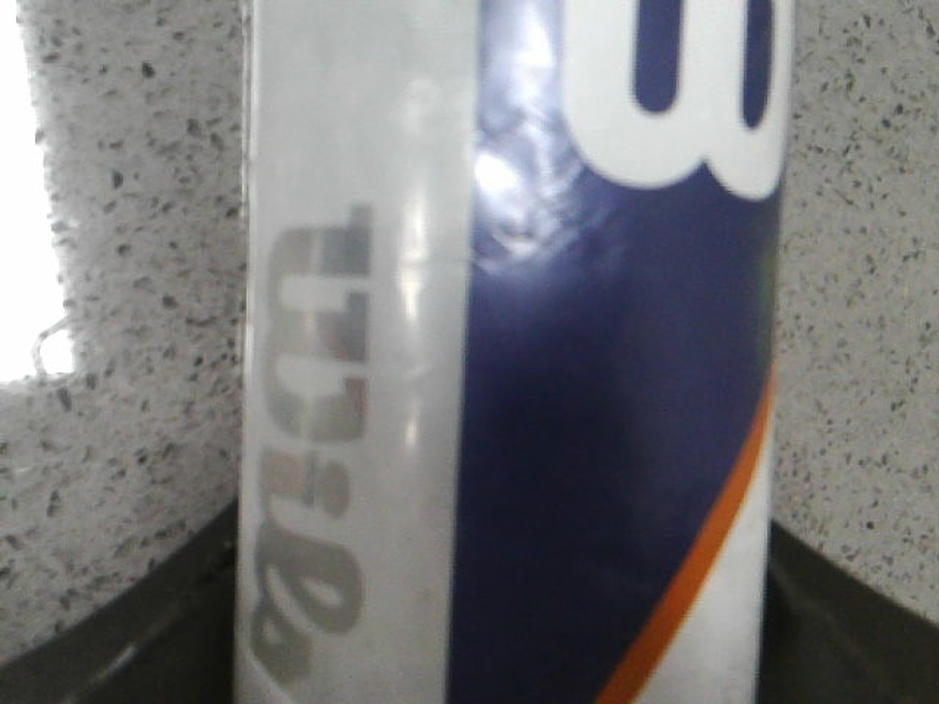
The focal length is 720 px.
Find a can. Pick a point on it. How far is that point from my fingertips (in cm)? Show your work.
Where the fingertips would meet: pixel (483, 533), depth ≈ 11.7 cm
Can: pixel (514, 198), depth ≈ 7.1 cm
Forward = object depth − fingertip depth = 7.1 − 11.7 = -4.6 cm
Right of the fingertips ≈ 0.2 cm
Down from the fingertips ≈ -4.5 cm
Straight-line distance = √(forward² + right² + down²) = √((-4.6)² + 0.2² + (-4.5)²) = 6.4 cm
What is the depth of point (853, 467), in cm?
18.9
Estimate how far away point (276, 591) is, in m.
0.076
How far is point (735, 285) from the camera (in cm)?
7.8
